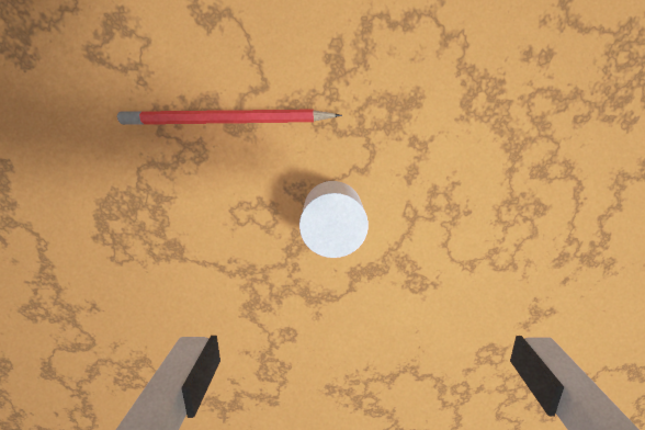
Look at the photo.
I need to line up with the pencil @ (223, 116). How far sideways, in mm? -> 84mm to the left
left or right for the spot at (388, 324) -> right
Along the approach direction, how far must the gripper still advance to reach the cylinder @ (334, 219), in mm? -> 107mm
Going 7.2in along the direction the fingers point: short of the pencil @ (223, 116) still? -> no
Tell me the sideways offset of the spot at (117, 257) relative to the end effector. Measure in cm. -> 18.1cm to the left
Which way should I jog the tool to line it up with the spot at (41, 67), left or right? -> left
